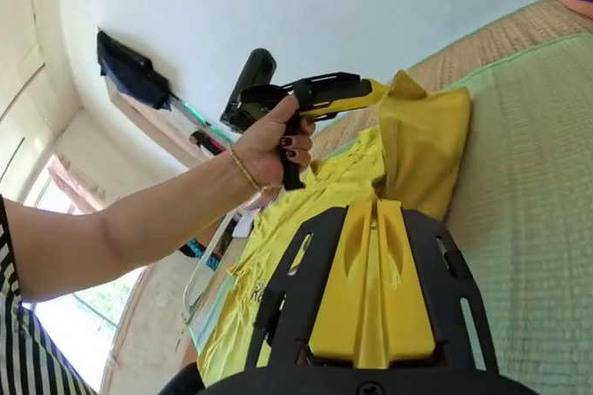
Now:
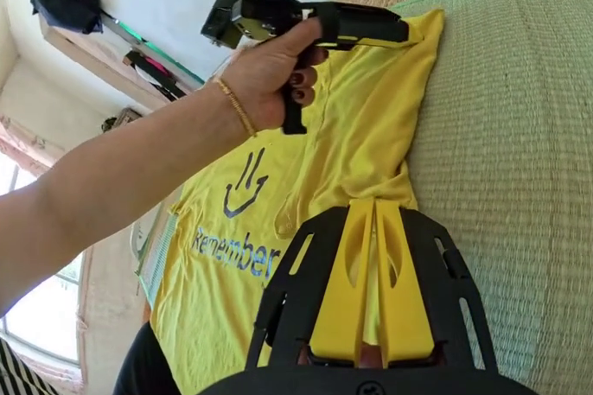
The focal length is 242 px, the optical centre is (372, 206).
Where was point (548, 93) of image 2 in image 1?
[512, 157]
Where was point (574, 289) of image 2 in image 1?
[530, 288]
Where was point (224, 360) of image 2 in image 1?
hidden
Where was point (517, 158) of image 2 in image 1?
[488, 207]
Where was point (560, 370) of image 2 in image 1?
[526, 350]
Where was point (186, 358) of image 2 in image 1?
hidden
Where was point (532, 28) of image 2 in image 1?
[506, 109]
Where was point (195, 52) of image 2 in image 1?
hidden
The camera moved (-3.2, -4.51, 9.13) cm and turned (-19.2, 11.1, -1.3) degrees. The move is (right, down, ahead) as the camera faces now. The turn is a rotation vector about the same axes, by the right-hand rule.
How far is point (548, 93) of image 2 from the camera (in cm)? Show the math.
In image 1: (512, 157)
Lens distortion: too large to triangulate
Depth by eye ≈ 16.3 cm
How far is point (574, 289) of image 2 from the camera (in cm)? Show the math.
In image 1: (530, 288)
Lens distortion: too large to triangulate
Depth by eye ≈ 11.6 cm
